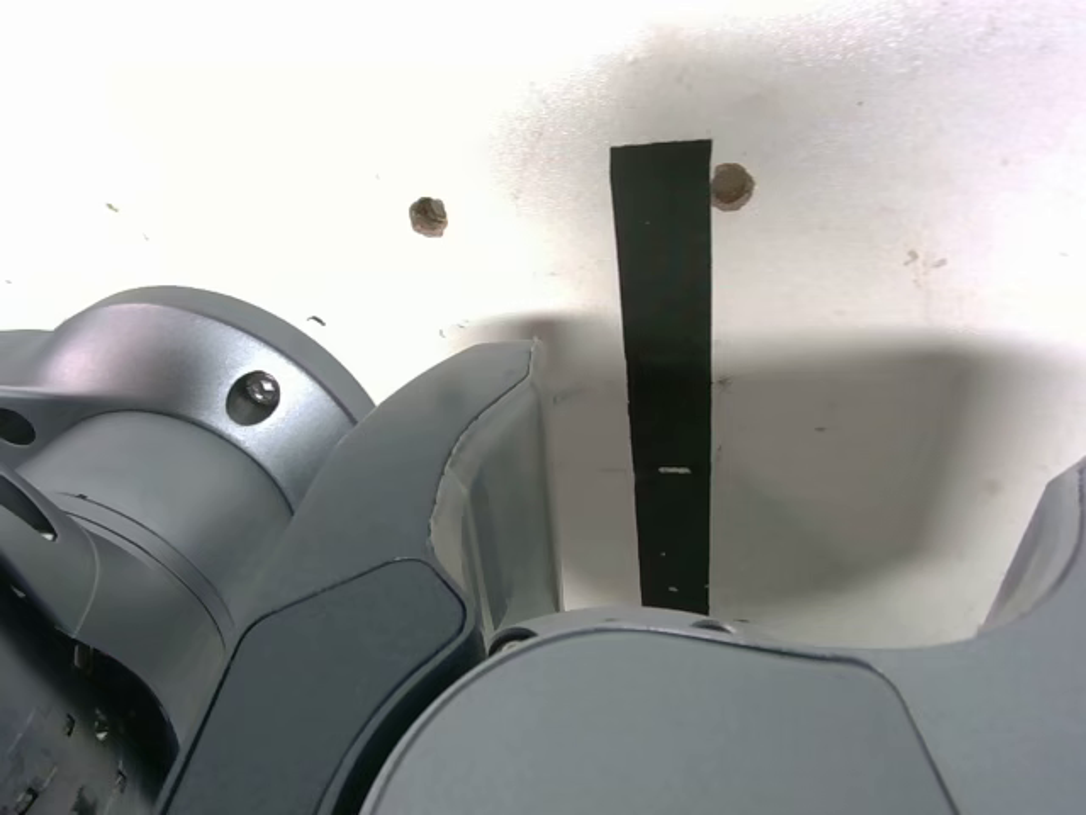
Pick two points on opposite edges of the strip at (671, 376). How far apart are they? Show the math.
True size ~ 1.9 cm
Endpoints: (626, 376), (710, 376)
Size in the image = 710 - 626 = 84 px
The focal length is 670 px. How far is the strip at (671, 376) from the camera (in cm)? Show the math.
Depth = focal length * true size / size in the image = 670 * 1.9 / 84 = 15.2 cm
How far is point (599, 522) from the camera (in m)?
0.186
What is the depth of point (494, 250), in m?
0.147
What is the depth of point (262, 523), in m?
0.158
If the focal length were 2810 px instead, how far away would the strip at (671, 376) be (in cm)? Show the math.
Depth = focal length * true size / size in the image = 2810 * 1.9 / 84 = 63.6 cm
